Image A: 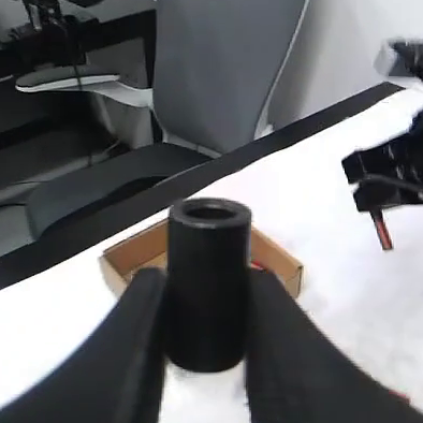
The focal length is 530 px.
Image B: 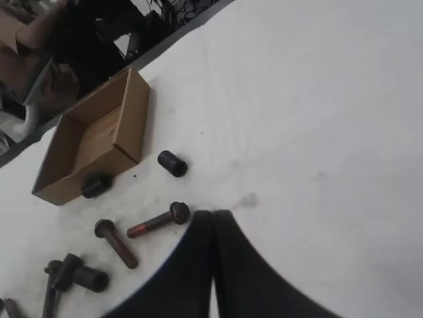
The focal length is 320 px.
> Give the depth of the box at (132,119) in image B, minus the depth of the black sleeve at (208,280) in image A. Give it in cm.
28.8cm
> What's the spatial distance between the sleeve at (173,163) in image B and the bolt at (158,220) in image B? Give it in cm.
5.6cm
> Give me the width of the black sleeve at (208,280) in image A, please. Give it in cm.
1.7cm
